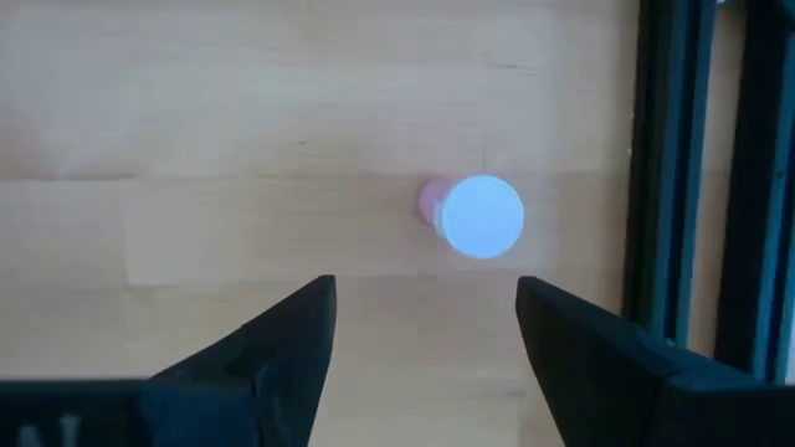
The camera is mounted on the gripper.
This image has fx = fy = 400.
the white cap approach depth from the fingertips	2.6 cm.
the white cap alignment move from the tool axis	Right by 1.7 cm / up by 1.4 cm.
